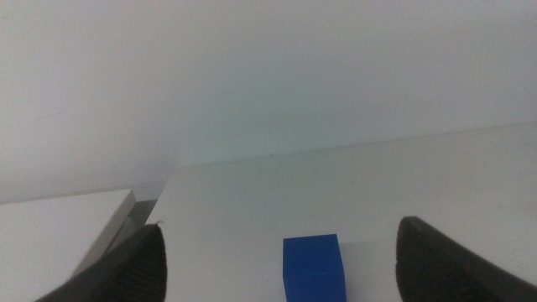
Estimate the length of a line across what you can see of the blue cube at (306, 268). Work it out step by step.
Actual size ≈ 5.0 cm
Edge pixels: (283, 268), (342, 268)
Size in pixels = 342 - 283 = 59 px
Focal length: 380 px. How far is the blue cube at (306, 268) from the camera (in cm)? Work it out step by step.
Depth = focal length × actual size / size in pixels = 380 × 5.0 / 59 = 32.2 cm
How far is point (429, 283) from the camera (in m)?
0.096
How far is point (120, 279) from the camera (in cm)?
8.8
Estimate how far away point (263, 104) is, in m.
0.607
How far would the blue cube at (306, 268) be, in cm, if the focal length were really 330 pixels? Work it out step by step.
Depth = focal length × actual size / size in pixels = 330 × 5.0 / 59 = 28.0 cm
